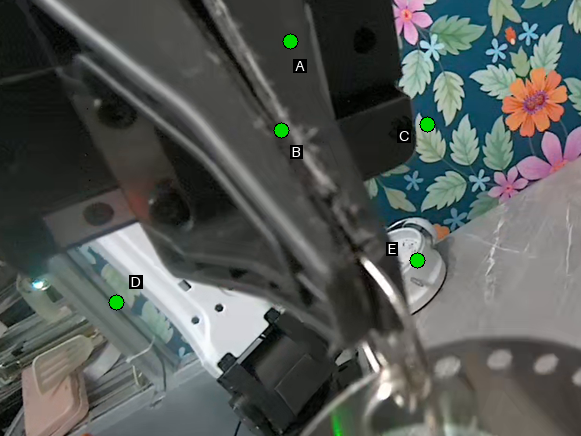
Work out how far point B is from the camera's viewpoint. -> 81 mm
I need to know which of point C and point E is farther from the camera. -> point C
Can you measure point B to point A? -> 18 mm
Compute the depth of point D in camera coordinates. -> 851 mm
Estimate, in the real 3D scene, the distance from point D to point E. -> 434 mm
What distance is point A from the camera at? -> 91 mm
